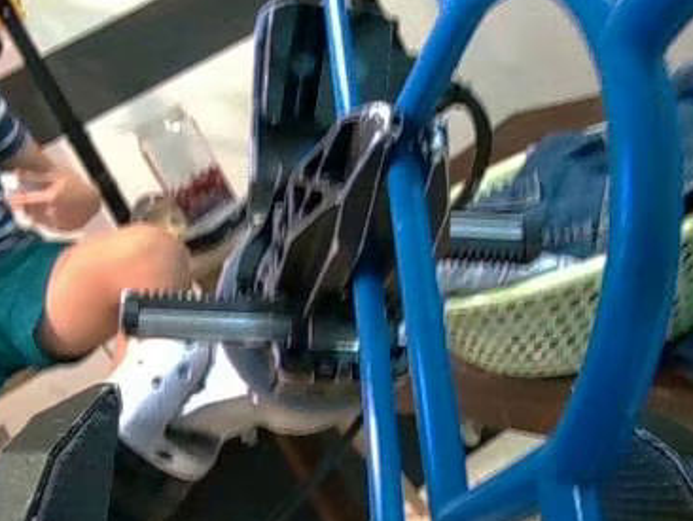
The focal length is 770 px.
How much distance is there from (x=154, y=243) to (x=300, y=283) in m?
0.918

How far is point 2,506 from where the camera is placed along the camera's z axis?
7.5 cm

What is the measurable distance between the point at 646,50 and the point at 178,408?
259mm

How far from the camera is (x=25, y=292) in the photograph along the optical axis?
3.716ft

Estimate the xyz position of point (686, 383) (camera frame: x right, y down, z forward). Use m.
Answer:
(0.199, 0.073, 0.461)

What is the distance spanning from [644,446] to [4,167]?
4.368 ft

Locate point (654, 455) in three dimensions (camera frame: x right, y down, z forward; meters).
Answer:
(0.034, 0.021, 0.085)

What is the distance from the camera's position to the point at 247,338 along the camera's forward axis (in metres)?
0.183

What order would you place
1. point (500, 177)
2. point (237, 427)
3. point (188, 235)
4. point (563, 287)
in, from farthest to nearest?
1. point (188, 235)
2. point (500, 177)
3. point (563, 287)
4. point (237, 427)

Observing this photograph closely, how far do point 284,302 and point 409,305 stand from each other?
69 mm

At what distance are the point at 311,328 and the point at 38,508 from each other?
0.100 m

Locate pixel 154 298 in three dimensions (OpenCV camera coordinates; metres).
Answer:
(-0.047, 0.009, 0.180)

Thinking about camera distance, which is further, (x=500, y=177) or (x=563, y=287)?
(x=500, y=177)

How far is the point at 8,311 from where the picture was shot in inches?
44.61

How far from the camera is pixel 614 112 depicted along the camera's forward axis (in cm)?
6.9

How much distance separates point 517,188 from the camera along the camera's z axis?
625 mm

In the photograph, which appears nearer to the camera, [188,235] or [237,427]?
[237,427]

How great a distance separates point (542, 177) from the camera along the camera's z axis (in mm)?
618

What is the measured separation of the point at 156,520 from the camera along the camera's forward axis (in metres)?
0.322

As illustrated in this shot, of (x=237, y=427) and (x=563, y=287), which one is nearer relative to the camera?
(x=237, y=427)

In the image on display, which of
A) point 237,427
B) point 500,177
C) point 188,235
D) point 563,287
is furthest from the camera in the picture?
point 188,235

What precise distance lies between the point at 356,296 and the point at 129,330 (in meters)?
0.067

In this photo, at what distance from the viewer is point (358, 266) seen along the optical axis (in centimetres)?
14.2
